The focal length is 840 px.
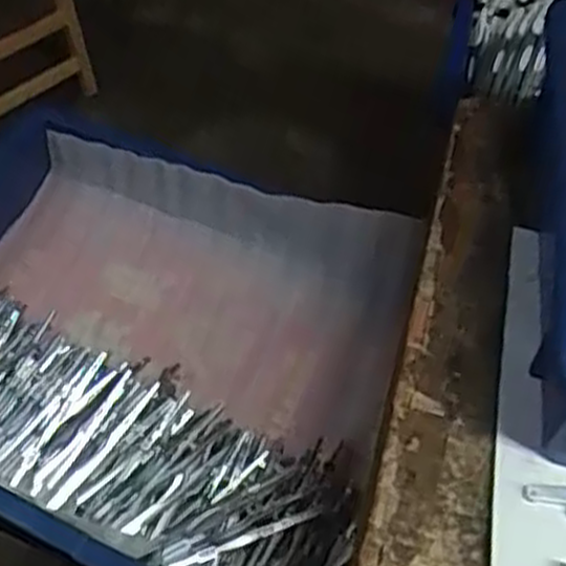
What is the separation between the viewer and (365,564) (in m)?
0.356

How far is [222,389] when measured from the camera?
62.2cm

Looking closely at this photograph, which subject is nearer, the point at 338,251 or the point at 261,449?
the point at 261,449

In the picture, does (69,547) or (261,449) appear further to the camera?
(261,449)

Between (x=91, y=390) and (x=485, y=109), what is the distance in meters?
0.312

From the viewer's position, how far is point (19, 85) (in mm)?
1651

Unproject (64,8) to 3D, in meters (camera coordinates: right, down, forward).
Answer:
(-0.424, -0.532, 1.565)

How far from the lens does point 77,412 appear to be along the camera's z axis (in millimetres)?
538

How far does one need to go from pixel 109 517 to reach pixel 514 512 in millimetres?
232

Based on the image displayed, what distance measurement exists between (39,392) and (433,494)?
0.276m

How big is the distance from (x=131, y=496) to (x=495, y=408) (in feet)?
0.730

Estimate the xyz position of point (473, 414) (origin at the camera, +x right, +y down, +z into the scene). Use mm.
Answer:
(87, 60, 404)

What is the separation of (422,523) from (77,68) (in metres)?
1.429

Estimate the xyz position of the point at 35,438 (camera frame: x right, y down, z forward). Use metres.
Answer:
(-0.155, 0.097, 0.524)

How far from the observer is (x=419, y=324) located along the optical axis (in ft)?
1.427

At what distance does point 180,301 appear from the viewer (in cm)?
65.2

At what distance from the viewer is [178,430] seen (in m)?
0.539

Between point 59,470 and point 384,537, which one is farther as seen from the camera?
point 59,470

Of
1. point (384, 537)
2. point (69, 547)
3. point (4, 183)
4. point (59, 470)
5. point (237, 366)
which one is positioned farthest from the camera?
point (4, 183)

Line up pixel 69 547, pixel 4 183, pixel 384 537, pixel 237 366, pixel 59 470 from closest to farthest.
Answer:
pixel 384 537
pixel 69 547
pixel 59 470
pixel 237 366
pixel 4 183

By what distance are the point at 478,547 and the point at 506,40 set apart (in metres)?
0.498

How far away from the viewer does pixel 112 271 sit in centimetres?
65.3

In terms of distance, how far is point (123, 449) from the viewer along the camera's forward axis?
0.517 m
